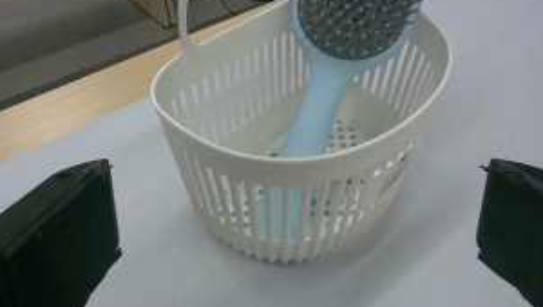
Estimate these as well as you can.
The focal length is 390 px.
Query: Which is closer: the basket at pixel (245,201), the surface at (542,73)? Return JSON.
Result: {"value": "basket at pixel (245,201)"}
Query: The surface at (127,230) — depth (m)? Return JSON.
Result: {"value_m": 0.253}
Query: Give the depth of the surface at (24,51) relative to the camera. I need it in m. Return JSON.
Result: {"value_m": 1.631}
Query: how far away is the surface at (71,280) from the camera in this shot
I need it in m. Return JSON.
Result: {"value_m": 0.076}
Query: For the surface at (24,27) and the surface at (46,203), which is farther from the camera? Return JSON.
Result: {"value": "surface at (24,27)"}
